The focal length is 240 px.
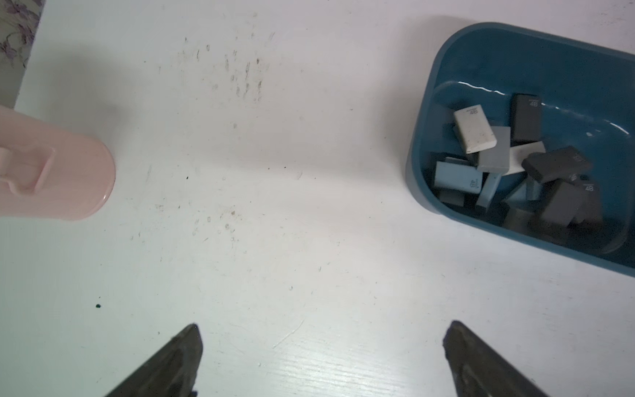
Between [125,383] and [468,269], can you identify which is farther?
[468,269]

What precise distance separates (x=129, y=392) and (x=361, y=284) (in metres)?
0.21

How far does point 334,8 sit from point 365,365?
36.8 centimetres

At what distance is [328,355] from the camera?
0.25 meters

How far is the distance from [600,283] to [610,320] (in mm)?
33

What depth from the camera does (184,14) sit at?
304 mm

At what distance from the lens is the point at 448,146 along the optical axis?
0.26 metres

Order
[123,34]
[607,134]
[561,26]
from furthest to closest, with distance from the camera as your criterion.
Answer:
[123,34]
[561,26]
[607,134]

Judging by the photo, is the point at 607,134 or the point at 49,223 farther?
the point at 49,223

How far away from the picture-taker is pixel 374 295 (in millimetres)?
248

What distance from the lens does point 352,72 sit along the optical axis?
27.7 cm

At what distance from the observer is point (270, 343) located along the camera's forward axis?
25.2 cm

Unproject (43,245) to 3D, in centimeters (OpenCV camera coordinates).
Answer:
(-30.6, 4.9, 28.4)

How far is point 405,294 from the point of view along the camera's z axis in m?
0.25

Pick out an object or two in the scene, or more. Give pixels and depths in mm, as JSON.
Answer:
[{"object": "pen cup", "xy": [54, 178], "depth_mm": 227}, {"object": "storage box", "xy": [528, 56], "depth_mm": 214}]

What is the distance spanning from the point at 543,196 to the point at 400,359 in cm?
20.1

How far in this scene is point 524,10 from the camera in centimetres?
26.9

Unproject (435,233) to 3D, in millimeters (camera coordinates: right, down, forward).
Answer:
(122, 33, 250)
